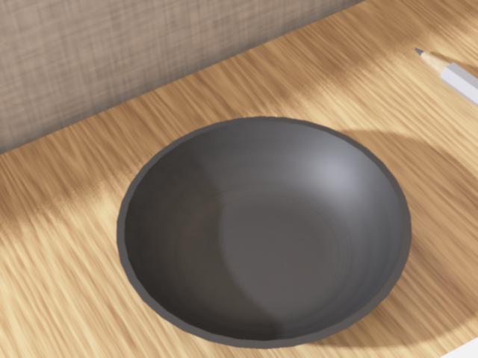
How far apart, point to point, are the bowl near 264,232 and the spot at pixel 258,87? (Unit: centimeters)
around 8.9 cm
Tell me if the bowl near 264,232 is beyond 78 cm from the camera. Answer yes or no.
no
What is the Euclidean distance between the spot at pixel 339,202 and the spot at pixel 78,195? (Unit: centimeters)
around 10.9 cm
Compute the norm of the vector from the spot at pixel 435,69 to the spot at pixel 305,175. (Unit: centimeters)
around 9.2 cm
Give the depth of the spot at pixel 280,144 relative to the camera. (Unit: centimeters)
around 33.3 cm
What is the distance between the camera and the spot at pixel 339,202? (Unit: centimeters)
around 32.3 cm
